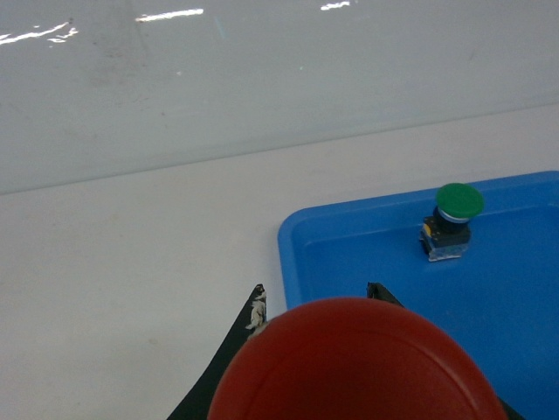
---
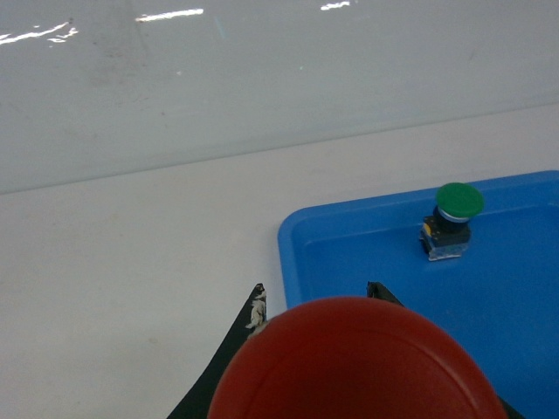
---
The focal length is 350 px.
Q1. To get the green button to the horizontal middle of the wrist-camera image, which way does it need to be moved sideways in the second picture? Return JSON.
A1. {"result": "left"}

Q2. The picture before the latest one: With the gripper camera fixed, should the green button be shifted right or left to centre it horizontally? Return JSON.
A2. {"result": "left"}

